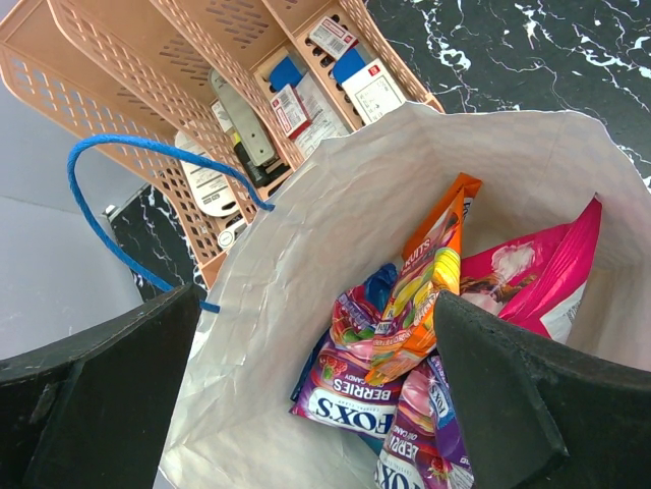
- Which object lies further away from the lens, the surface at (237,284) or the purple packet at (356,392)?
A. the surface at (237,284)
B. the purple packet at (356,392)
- B
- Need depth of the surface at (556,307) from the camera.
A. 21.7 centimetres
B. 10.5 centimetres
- A
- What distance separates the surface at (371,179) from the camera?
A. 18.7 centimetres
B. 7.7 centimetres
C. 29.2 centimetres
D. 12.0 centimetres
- C
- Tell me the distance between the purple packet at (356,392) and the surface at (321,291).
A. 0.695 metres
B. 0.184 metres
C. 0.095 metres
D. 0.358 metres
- C
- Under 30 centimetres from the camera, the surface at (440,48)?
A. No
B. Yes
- A
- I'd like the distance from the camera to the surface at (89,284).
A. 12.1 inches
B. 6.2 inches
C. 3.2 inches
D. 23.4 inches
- D
